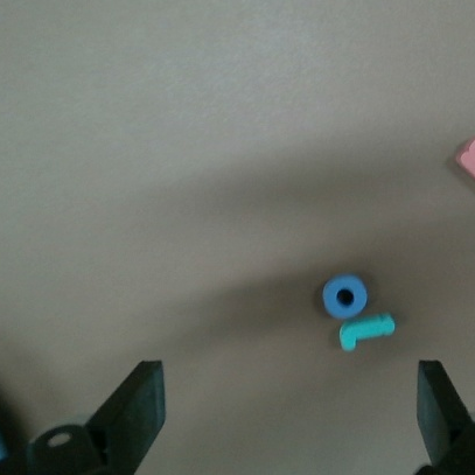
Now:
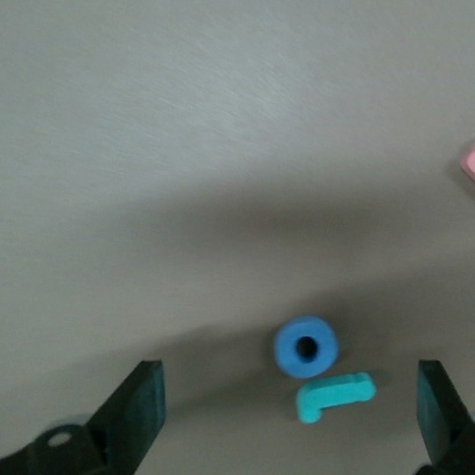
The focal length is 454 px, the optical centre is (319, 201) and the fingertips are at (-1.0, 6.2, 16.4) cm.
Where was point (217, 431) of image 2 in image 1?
[282, 356]
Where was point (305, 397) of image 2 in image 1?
[345, 332]
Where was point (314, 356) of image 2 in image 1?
[351, 302]
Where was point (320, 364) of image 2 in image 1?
[355, 308]
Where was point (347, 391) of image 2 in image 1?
[375, 328]
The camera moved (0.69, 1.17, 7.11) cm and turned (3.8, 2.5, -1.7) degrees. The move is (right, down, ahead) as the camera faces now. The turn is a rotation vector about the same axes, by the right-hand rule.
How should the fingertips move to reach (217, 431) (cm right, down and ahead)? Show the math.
Same point in image 1: (282, 356)
Lens distortion: small
With the camera's turn undone = (282, 356) rotated by (-3.8, -2.5, 1.7) degrees = (256, 390)
Parallax in y = 390 - 431 = -41 px
Pixels from centre = 390 - 201 = 189 px
Depth = (focal length * move down - pixels from centre * move ahead) / parallax = (454 * 1.17 - 189 * 7.11) / (-41) = (531.18 - 1343.79) / (-41) = -812.61 / (-41) = 19.8 cm
Right of the camera = (x - centre x) * depth / focal length = (217 - 319) * 19.8 / 454 = -4.4 cm
Down from the camera = (y - centre y) * depth / focal length = (431 - 201) * 19.8 / 454 = 10.0 cm
Offset = (right, down, depth) - fingertips = (-4.4, 10.0, 19.8) - (-1.0, 6.2, 16.4) = (-3.4, 3.8, 3.4) cm
If I closed now, would that point be between the fingertips? no
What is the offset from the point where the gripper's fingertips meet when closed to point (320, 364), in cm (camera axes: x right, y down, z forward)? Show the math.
Same point in image 1: (355, 308)
Lens distortion: small, but there's too little parallax to triangulate reliably
Depth ≈ 18.7 cm
Right of the camera = (x - centre x) * depth / focal length = (320 - 319) * 18.7 / 454 = 0.0 cm
Down from the camera = (y - centre y) * depth / focal length = (364 - 201) * 18.7 / 454 = 6.7 cm
Offset = (right, down, depth) - fingertips = (0.0, 6.7, 18.7) - (-1.0, 6.2, 16.4) = (1.0, 0.5, 2.3) cm
If I closed now, would that point be between the fingertips? no
